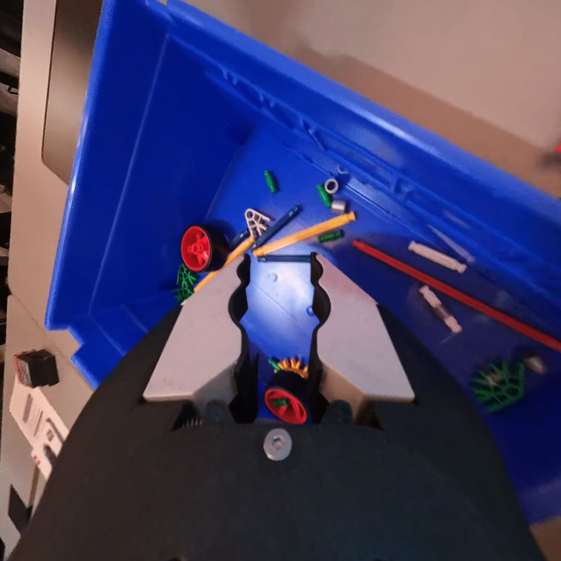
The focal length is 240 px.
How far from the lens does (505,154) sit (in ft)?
0.433

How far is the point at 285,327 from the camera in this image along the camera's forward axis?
207 mm

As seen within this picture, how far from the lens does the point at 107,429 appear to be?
55 mm

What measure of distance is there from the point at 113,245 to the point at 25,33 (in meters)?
0.348

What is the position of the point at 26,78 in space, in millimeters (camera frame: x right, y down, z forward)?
(-323, -257, 299)

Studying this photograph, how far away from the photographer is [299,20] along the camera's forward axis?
162mm

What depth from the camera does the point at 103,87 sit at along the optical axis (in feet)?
0.373

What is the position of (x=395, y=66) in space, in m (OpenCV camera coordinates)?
(0.071, -0.132, 0.145)

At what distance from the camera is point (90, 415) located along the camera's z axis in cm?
5.8

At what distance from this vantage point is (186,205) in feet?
0.645

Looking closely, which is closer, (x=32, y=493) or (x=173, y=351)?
(x=173, y=351)

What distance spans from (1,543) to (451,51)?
3.015 metres

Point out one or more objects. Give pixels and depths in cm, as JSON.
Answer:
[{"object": "grey connector", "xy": [256, 222], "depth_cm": 19.4}, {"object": "blue bin", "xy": [127, 157], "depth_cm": 14.1}, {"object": "yellow connector", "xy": [293, 365], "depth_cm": 20.3}]

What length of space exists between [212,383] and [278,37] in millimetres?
229

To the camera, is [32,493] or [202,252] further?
[32,493]

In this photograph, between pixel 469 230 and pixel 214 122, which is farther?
pixel 214 122

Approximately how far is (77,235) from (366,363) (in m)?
0.181

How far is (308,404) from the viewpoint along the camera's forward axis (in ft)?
0.611
